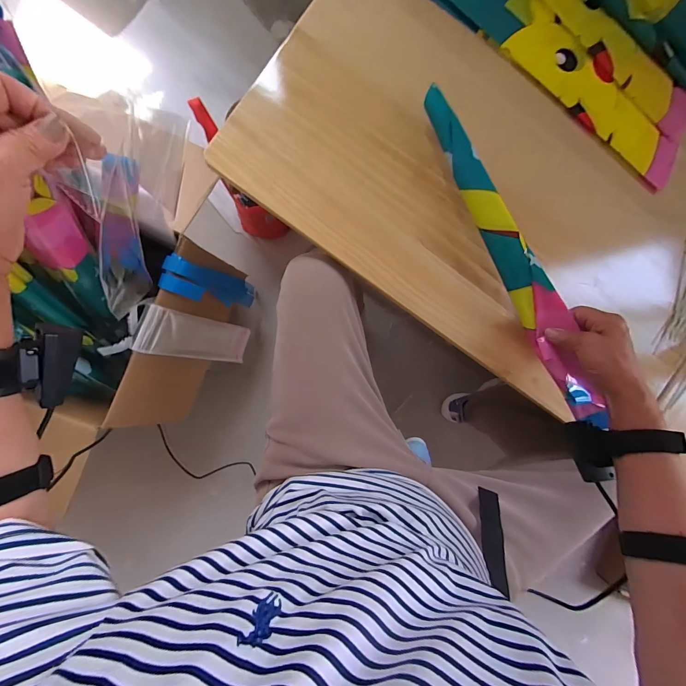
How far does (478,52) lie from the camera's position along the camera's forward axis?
0.474 m

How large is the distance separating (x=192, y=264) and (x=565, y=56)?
0.695 m

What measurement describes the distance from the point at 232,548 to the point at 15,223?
0.290m

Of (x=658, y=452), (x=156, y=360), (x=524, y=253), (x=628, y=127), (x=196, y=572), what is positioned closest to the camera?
(x=196, y=572)

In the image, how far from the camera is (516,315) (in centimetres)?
46.2

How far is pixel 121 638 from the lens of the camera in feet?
0.578

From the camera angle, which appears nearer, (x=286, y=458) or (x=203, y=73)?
(x=286, y=458)

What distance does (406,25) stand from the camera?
1.498 ft

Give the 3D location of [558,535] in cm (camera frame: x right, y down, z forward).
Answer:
(32.6, 29.1, 49.1)

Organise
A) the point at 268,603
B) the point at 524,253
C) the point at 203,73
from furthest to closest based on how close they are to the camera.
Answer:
the point at 203,73, the point at 524,253, the point at 268,603

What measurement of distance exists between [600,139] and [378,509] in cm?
62.0

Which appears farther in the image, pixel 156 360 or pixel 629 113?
pixel 156 360

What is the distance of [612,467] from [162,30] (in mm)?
1403

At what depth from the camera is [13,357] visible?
24.9 centimetres

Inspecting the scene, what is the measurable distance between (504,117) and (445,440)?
795 mm

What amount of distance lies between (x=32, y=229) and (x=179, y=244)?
0.208 meters

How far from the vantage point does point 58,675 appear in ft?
0.501

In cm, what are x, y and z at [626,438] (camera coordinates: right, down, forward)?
(30.5, 10.3, 34.9)

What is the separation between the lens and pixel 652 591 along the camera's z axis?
289 millimetres

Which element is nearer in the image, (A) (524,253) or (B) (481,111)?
(A) (524,253)

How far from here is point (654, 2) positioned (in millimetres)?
455

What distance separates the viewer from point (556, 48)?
0.477 meters

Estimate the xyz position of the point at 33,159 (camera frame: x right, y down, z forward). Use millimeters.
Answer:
(-216, -128, 226)
